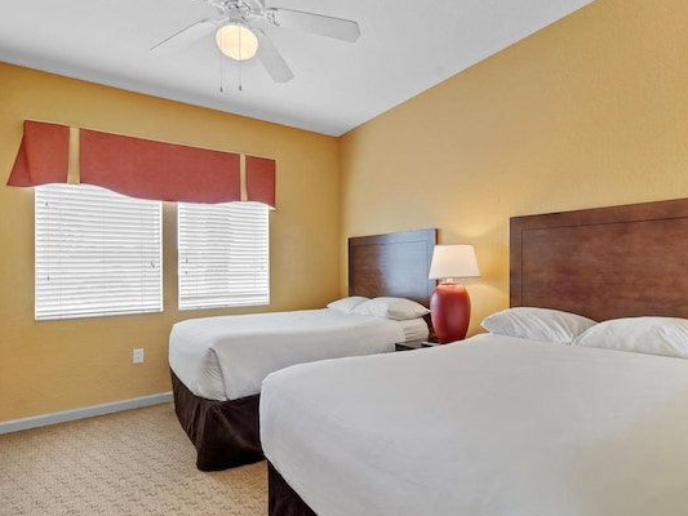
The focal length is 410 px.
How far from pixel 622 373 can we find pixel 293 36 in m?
2.63

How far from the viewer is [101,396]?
3.38 meters

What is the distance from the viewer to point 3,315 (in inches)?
121

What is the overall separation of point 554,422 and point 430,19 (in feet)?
7.82

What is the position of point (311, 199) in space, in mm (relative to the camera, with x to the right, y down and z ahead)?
(-342, -637, 4486)

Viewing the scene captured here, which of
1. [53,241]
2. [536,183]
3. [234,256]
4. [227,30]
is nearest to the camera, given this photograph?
[227,30]

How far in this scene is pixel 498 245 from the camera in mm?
2888

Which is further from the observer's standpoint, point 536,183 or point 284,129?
point 284,129

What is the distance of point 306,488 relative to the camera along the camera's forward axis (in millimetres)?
1340

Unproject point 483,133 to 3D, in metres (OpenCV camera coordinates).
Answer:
(1.04, -0.93, 3.00)

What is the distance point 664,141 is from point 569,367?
1.37 metres

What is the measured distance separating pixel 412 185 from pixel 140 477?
2.90 m

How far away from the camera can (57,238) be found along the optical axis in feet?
10.7

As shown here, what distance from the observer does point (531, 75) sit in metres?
2.66

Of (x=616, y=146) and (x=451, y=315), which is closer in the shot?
(x=616, y=146)

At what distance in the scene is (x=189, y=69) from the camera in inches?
125

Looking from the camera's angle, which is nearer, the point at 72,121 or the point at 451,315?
the point at 451,315

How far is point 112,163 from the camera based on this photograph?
341 centimetres

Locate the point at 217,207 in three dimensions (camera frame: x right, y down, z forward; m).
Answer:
(-1.19, -0.48, 3.95)

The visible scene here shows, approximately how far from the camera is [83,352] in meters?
3.33

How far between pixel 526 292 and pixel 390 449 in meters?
1.97

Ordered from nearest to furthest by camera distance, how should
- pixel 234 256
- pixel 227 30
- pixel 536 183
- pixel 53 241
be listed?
pixel 227 30, pixel 536 183, pixel 53 241, pixel 234 256

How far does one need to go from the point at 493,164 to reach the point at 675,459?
2.35 metres
